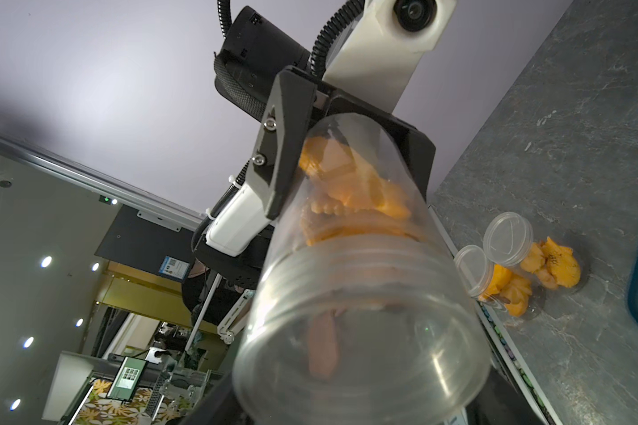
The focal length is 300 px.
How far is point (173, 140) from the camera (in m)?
0.662
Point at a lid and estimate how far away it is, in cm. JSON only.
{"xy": [507, 240], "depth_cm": 37.3}
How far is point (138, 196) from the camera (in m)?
0.701
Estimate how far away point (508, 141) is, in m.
0.611
